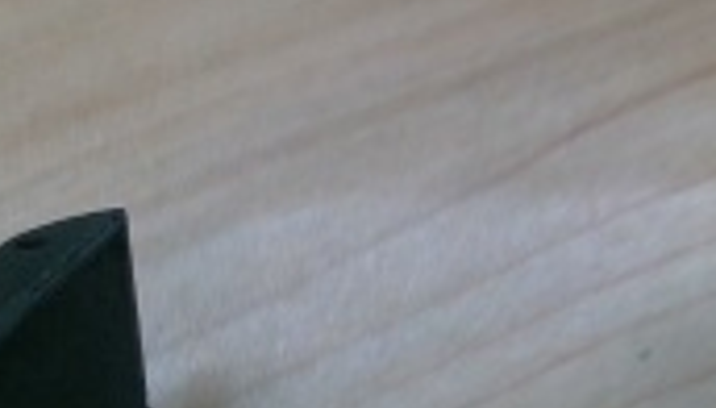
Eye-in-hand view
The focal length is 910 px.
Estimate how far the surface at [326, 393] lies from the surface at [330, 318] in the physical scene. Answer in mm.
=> Approximately 12 mm.
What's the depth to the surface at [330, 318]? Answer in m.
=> Approximately 0.146 m.
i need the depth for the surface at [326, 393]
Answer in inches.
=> Approximately 5.6 in.
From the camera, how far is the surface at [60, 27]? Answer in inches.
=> Approximately 6.8 in.
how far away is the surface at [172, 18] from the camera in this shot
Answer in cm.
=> Approximately 17.4 cm.
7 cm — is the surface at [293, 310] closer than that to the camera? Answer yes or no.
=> No.
